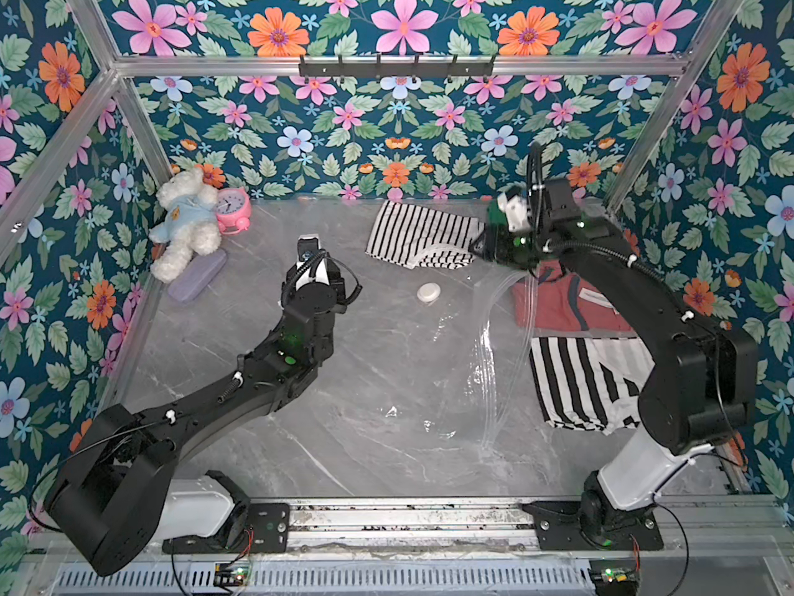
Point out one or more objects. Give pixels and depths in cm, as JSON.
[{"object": "lilac pouch", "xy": [201, 266], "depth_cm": 105.2}, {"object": "white teddy bear", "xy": [190, 223], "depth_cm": 107.8}, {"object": "pink alarm clock", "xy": [233, 204], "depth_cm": 118.6}]
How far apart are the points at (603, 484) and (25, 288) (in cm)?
94.7
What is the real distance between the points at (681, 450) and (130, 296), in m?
1.064
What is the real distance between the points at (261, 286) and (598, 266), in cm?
73.2
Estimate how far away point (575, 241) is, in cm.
62.0
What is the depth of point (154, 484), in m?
0.415
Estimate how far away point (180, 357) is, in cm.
95.4
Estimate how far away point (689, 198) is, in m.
0.979
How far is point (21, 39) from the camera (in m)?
0.733
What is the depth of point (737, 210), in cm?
85.9
